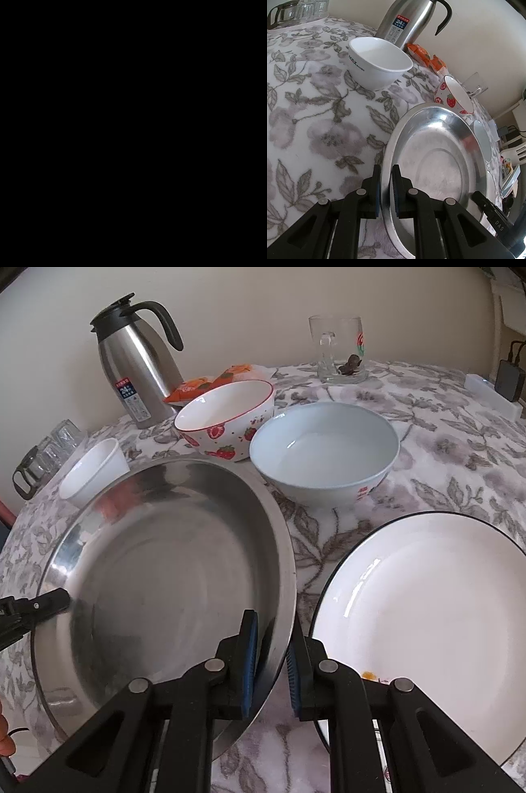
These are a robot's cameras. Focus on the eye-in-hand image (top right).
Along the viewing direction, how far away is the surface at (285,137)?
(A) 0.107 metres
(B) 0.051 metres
A
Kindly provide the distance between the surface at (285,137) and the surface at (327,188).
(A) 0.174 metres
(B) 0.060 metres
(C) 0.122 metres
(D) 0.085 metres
D
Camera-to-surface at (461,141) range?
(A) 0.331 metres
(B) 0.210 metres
B
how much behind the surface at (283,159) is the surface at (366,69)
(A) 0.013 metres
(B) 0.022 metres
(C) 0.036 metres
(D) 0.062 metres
D
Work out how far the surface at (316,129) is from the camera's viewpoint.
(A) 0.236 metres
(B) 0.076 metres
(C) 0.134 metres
C
